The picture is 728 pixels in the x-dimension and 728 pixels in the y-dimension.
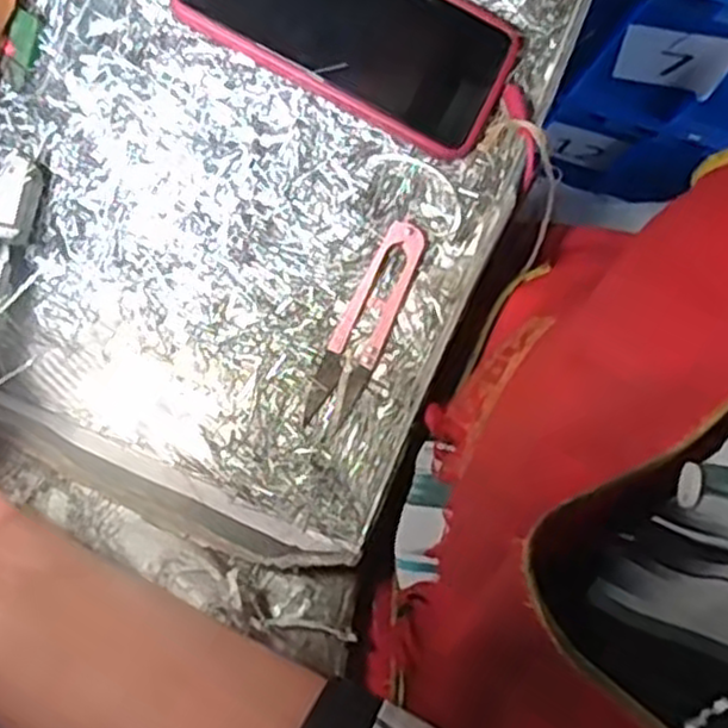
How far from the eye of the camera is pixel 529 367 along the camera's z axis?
1.092ft

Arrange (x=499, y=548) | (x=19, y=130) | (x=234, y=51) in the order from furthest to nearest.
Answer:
(x=234, y=51) > (x=19, y=130) > (x=499, y=548)

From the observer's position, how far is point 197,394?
37.0 cm

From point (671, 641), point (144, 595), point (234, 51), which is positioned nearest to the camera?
point (671, 641)

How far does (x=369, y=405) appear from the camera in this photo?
38.0 cm

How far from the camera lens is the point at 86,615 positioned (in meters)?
0.252

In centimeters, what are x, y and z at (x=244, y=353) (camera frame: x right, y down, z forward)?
(-5.5, -0.5, 37.4)

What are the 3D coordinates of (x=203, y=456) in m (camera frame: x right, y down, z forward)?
(-0.072, 0.041, 0.367)

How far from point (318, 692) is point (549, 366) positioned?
0.143m

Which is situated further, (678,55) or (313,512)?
(678,55)

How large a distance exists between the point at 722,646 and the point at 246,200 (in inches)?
10.07

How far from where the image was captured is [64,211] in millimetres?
349

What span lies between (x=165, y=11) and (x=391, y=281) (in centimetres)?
16.9

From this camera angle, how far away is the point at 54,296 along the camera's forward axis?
362mm

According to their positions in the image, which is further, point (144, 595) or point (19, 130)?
point (19, 130)

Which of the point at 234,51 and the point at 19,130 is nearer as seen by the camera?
the point at 19,130

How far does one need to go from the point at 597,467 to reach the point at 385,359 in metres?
0.132

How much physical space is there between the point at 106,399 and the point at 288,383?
0.271ft

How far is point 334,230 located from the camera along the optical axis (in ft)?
1.262

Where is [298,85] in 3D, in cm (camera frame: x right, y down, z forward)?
(-3.1, -13.4, 38.2)

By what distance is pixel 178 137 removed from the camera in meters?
0.364

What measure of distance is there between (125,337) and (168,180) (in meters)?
0.075

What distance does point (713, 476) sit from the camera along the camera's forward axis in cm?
23.4
